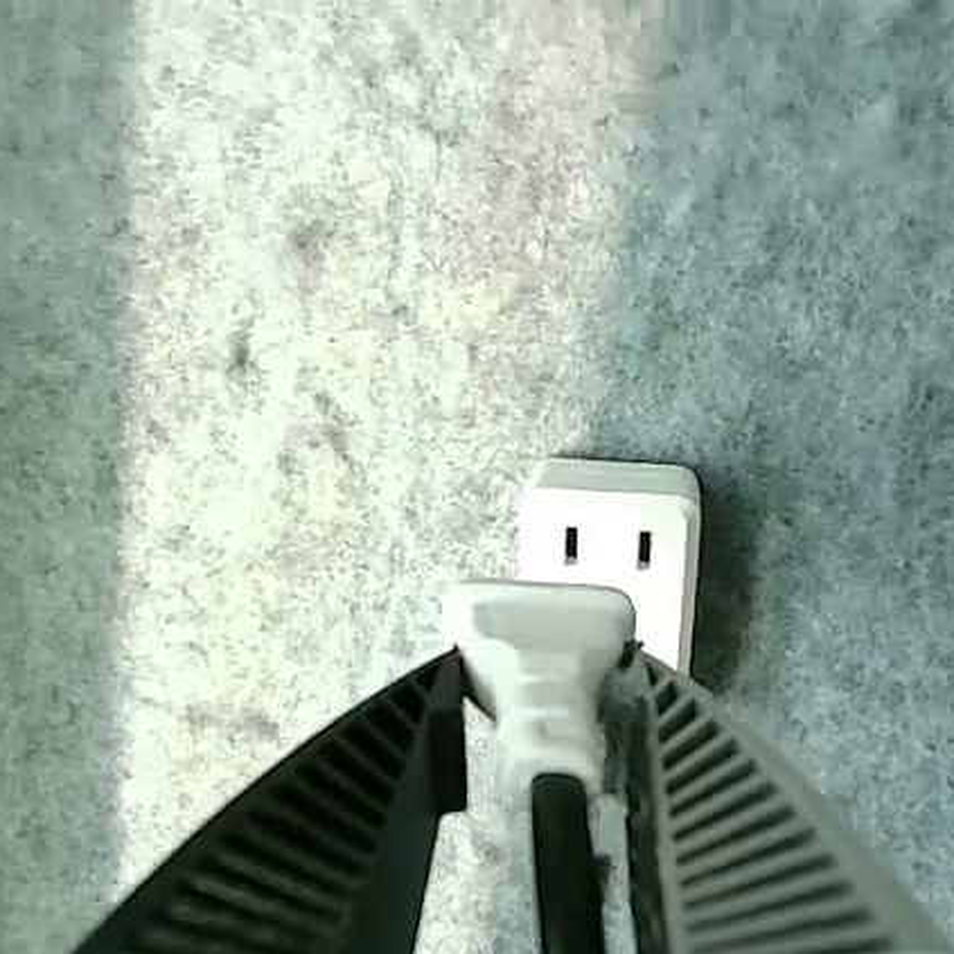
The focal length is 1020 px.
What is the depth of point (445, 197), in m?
0.177
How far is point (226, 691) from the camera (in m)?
0.211
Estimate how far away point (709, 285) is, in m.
0.174
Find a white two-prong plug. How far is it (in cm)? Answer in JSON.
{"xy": [540, 643], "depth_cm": 13.0}
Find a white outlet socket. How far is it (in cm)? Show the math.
Pixel: (610, 535)
Edges: (517, 557), (696, 570)
Size in the image = √((696 - 517)² + (570 - 557)²) = 179 px
Real size ≈ 3.0 cm
Depth = focal length · real size / size in the image = 1020 · 3.0 / 179 = 17.1 cm
